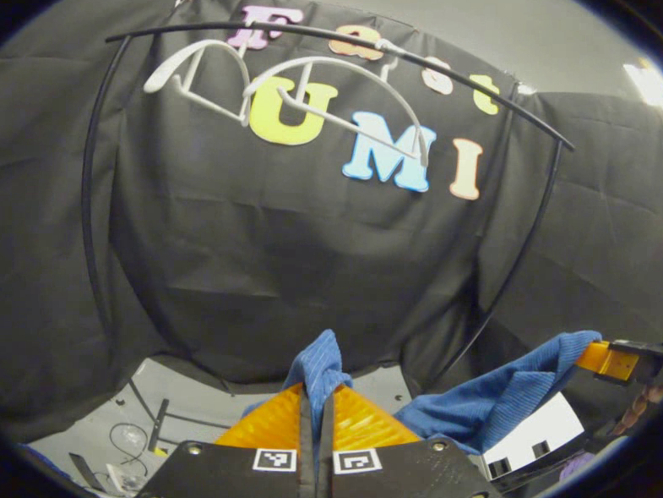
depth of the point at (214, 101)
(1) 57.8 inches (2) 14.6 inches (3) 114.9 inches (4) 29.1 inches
4
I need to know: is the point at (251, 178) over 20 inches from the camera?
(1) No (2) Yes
2
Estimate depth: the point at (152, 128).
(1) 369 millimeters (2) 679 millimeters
2
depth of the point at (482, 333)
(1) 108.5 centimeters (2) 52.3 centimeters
1
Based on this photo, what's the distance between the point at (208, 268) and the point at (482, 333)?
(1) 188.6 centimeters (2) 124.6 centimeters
2
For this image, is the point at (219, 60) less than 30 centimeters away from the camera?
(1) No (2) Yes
1
